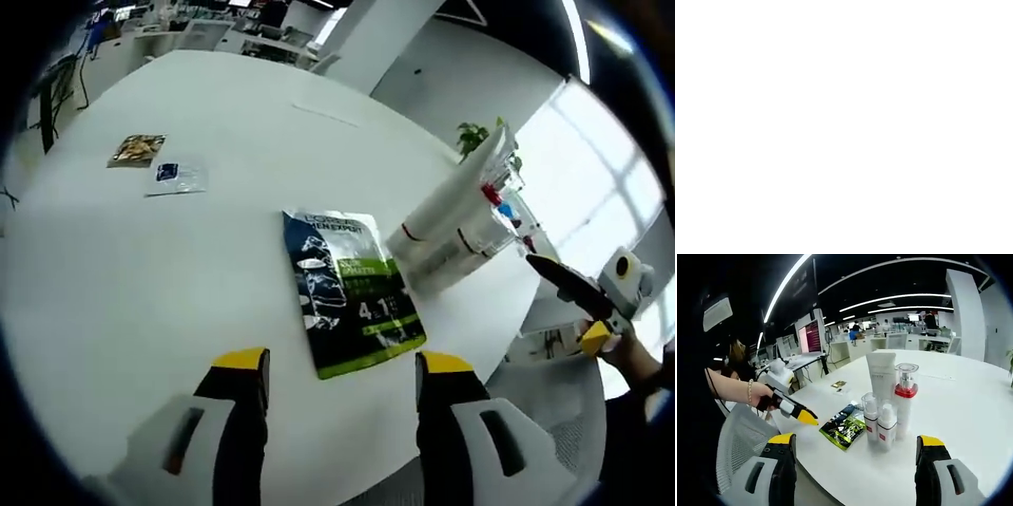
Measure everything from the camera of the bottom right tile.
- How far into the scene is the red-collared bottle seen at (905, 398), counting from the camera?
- 0.17 m.
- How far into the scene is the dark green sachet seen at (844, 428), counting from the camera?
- 0.28 m.
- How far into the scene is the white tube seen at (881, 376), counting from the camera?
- 0.20 m.
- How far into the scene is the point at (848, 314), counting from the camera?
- 5.03 m.
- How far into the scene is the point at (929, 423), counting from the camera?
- 0.21 m.
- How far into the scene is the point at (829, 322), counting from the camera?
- 5.11 m.
